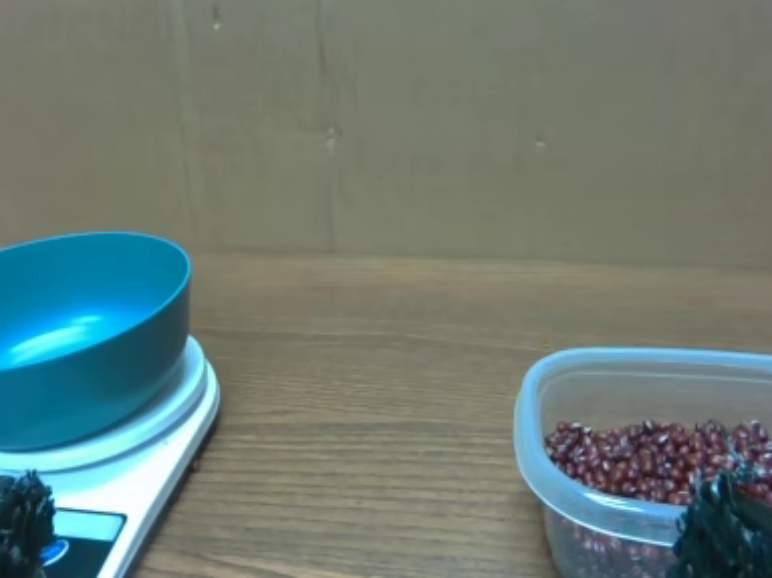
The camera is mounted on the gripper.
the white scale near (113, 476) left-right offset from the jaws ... 13.5 cm to the left
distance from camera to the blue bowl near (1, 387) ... 29.9 cm
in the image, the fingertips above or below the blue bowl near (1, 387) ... below
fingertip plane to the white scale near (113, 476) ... 19.4 cm
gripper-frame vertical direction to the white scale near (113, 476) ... down
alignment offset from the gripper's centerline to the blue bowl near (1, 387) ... 17.1 cm to the left / 10.1 cm down
